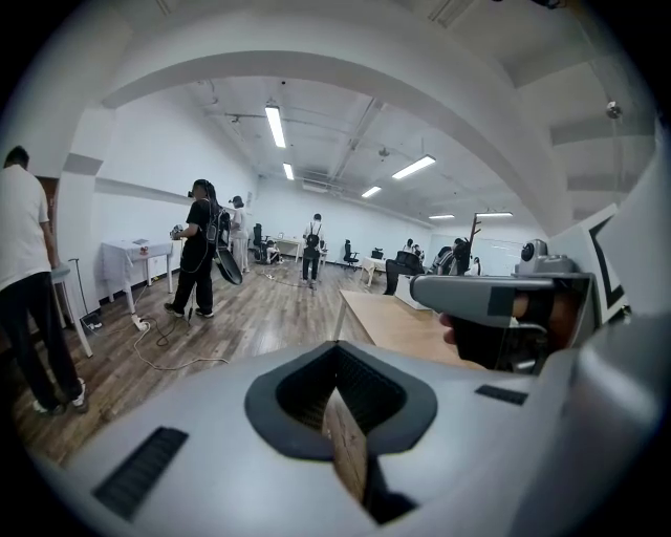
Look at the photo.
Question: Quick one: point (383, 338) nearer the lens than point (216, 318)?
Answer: yep

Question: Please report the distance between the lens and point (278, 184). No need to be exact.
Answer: 5.3 meters

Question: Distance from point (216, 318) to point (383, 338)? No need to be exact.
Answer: 1.9 meters

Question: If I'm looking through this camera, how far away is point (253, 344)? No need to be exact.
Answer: 1.4 meters

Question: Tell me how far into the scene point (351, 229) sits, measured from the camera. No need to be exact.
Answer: 6.0 meters

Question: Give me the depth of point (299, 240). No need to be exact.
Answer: 5.7 meters

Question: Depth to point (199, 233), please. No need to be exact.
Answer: 1.2 meters

